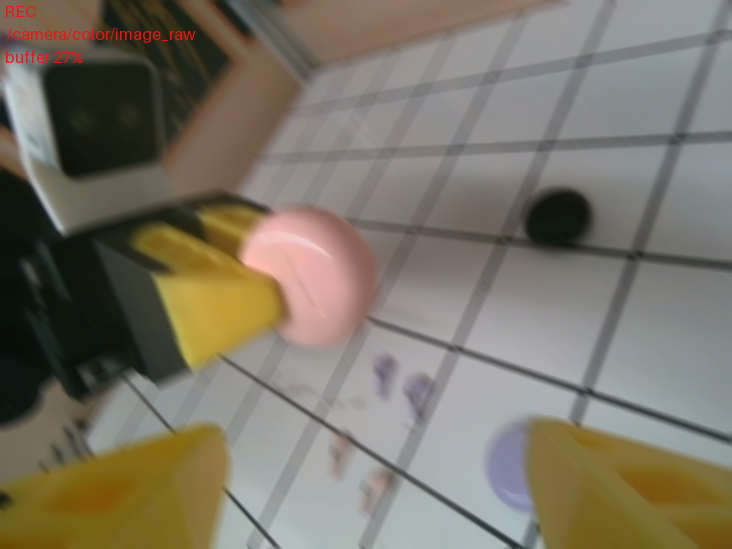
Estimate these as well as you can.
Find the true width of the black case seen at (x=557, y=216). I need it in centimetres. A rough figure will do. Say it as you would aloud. Five centimetres
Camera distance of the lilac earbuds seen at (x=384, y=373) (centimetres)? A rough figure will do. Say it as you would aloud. Thirty-seven centimetres
